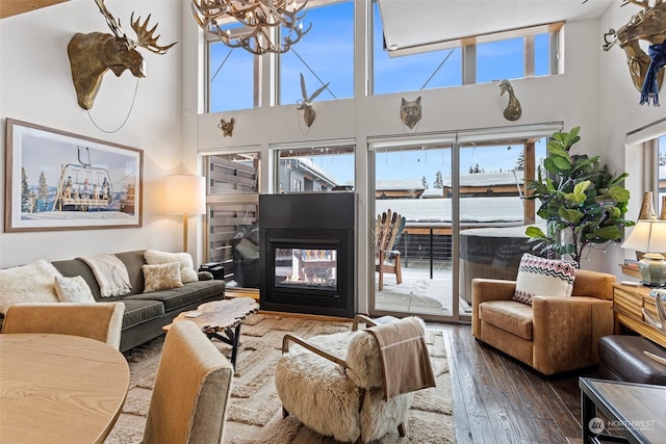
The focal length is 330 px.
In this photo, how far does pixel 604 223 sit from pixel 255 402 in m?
3.45

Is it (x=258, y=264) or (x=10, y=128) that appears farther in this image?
(x=258, y=264)

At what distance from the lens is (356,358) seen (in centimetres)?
167

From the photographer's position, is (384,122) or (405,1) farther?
(384,122)

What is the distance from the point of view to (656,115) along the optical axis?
2643mm

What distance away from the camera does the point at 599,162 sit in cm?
349

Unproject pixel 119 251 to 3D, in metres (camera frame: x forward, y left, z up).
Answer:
(4.01, 2.62, -0.36)

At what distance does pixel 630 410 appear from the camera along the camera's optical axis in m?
1.29

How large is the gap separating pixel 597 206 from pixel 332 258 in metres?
2.82

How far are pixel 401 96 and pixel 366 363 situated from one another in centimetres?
345

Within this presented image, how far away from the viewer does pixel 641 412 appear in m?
1.27

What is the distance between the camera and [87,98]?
11.7 ft

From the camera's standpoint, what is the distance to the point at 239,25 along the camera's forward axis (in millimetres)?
5297

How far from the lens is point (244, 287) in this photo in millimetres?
4992

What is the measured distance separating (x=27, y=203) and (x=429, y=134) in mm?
4278

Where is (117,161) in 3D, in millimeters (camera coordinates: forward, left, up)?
(3971, 2619, 732)

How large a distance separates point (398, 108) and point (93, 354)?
12.9 ft

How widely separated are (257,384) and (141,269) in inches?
89.6

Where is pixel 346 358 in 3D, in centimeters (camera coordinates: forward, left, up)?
(176, -7, -73)

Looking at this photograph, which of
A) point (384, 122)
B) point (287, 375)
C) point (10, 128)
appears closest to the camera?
point (287, 375)

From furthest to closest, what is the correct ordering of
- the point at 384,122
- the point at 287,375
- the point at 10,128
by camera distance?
the point at 384,122 → the point at 10,128 → the point at 287,375

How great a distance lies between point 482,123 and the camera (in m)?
3.85

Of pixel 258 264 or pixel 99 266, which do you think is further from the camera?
pixel 258 264
